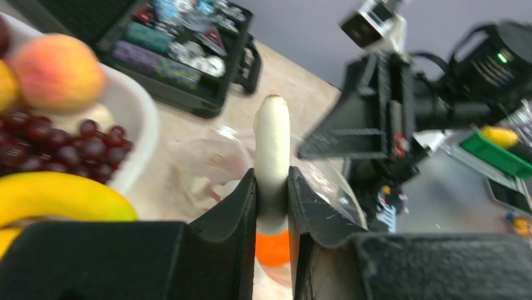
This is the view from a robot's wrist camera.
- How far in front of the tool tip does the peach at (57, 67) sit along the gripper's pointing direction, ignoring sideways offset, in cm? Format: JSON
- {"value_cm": 14.6}
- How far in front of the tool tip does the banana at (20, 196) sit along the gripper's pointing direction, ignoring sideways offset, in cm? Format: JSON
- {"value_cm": 2.9}
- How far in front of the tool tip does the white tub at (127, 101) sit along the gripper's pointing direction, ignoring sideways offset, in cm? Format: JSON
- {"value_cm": 17.0}
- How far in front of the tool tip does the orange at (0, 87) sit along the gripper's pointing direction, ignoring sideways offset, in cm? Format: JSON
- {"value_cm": 12.2}
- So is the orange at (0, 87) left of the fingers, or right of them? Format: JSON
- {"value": "left"}
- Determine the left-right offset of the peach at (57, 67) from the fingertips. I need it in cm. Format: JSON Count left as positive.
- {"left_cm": 20.6}
